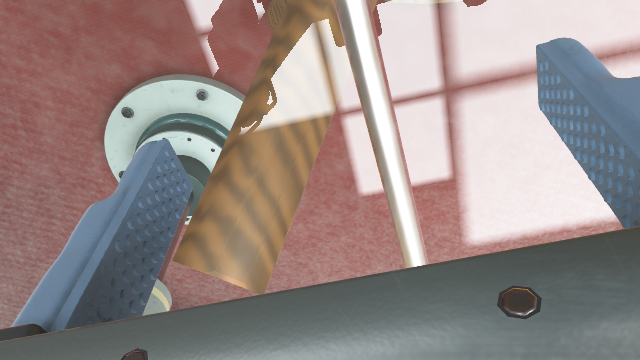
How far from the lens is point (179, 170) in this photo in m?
0.16

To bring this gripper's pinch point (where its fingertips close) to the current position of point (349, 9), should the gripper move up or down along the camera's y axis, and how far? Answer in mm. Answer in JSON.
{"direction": "up", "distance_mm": 40}

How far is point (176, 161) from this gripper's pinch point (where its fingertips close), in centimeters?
5.5

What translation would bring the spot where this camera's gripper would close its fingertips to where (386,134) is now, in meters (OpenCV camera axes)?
(0.018, 0.000, 0.045)

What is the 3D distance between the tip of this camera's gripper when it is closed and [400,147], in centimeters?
5.8

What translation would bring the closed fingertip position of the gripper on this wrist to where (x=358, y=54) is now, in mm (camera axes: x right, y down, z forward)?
(6, -27, 26)

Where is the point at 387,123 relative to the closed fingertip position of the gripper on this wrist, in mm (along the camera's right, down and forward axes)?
(18, -4, 42)

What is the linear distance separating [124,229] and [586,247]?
103 mm

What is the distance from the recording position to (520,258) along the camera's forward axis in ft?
0.20

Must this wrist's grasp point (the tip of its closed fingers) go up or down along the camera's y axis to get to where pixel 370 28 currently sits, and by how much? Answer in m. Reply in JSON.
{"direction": "up", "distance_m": 0.035}

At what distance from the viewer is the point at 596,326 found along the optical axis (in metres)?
0.05

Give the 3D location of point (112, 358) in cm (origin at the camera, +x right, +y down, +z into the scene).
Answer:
(-2.9, 2.5, 6.9)

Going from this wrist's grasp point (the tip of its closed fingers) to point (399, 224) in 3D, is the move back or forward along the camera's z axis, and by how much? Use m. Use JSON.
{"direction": "forward", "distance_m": 0.072}

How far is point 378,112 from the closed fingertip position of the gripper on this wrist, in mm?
42

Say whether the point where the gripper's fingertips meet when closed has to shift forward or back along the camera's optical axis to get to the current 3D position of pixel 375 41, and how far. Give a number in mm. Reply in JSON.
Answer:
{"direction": "forward", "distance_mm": 26}

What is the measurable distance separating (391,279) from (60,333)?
51 mm

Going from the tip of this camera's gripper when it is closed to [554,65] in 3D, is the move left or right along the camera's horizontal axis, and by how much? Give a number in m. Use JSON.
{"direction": "right", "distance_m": 0.050}

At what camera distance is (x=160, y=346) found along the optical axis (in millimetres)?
68

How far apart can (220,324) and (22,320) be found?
0.06 meters

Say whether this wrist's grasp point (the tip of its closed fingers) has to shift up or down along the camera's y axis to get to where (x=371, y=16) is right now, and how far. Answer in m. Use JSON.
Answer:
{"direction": "up", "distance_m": 0.040}
